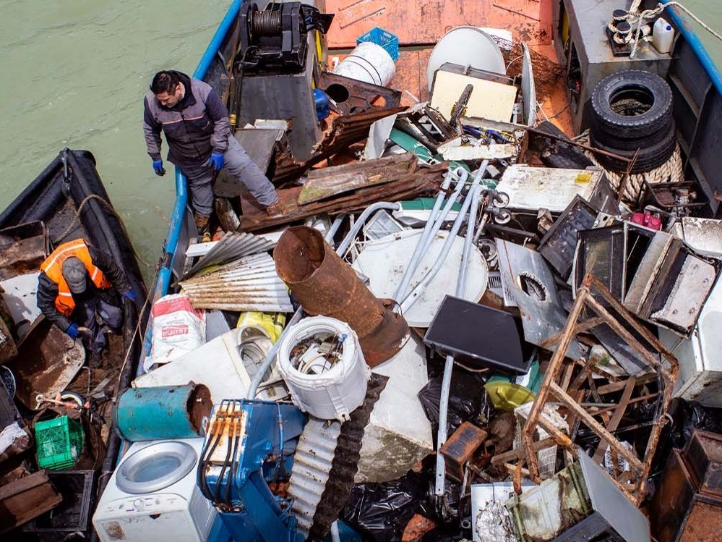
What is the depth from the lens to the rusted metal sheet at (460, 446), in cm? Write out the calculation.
Edge pixels: (479, 427), (448, 461)
Real size across the view ≈ 30.3 cm
Apparent size = √((479 − 448)² + (461 − 427)²) = 46 px
Focal length ≈ 700 px
Depth = focal length × real size ÷ apparent size = 700 × 30.3 ÷ 46 = 461.1 cm
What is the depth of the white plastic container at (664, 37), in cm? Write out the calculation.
Edge pixels: (663, 18), (662, 53)
Real size across the view ≈ 34.8 cm
Apparent size = √((663 − 662)² + (53 − 18)²) = 35 px
Depth = focal length × real size ÷ apparent size = 700 × 34.8 ÷ 35 = 696.0 cm
